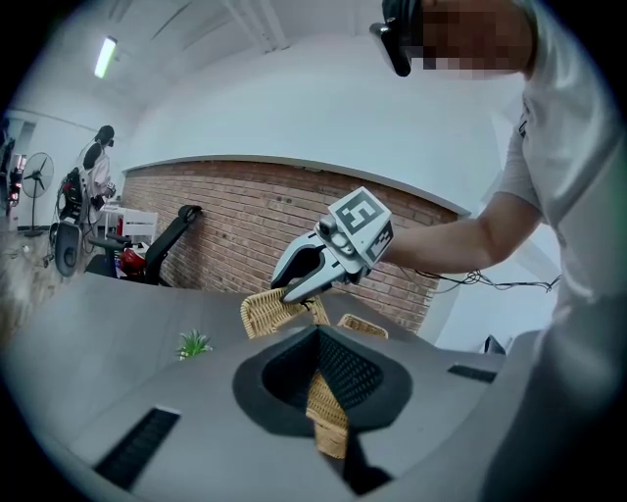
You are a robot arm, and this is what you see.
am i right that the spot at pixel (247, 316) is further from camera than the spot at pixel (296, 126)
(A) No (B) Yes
(A)
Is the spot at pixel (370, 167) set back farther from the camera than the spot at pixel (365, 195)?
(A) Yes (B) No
(A)
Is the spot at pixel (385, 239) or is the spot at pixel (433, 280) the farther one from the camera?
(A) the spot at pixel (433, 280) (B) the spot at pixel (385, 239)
(A)
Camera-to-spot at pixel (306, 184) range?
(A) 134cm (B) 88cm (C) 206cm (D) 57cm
(B)
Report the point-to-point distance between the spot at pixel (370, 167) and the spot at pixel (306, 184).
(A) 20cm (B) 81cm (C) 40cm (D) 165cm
(C)
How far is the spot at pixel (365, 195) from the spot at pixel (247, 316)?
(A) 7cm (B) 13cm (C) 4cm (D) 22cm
(D)
